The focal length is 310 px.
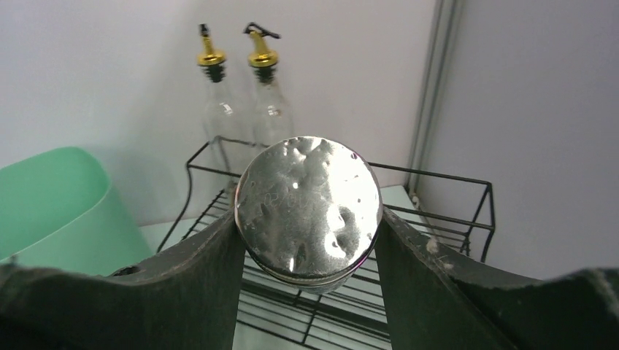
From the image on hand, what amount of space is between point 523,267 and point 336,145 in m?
0.471

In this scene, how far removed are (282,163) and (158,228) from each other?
68.8cm

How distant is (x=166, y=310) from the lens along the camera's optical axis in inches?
2.55

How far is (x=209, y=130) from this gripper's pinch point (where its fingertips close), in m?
0.315

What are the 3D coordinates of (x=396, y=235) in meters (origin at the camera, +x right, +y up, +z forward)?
(0.029, -0.020, 0.108)

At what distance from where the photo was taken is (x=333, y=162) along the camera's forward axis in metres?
0.123

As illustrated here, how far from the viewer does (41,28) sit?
1.464 feet

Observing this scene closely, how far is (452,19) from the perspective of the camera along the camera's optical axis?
518 millimetres

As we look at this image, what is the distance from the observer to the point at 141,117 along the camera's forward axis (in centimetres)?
55.7

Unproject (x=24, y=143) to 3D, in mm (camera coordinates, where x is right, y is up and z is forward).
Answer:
(-510, 59, 551)

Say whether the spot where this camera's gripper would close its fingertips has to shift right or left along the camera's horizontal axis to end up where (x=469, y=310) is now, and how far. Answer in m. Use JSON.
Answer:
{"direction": "right", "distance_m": 0.031}

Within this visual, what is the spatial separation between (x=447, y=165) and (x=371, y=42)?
11.09 inches

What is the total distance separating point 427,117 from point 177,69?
1.581 feet

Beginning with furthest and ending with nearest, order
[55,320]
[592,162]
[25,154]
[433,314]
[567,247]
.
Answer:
[25,154], [567,247], [592,162], [433,314], [55,320]

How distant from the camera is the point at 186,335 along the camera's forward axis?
7.5cm

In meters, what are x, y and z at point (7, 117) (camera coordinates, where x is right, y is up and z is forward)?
(-0.506, 0.098, 0.517)

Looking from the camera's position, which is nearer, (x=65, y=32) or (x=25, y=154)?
(x=65, y=32)

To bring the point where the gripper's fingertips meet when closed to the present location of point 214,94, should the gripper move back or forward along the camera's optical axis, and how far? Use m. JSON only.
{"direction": "forward", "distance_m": 0.255}

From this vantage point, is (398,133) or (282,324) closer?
(282,324)

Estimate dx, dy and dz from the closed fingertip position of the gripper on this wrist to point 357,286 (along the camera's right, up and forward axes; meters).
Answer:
(0.083, -0.182, 0.419)

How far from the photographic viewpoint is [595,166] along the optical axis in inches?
12.91

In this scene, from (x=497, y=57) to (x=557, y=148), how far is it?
0.156 m

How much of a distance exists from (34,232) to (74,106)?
0.229 m

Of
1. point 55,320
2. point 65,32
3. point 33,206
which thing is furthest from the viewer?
point 33,206

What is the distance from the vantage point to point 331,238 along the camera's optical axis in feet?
0.362

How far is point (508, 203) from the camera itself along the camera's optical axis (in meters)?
0.466
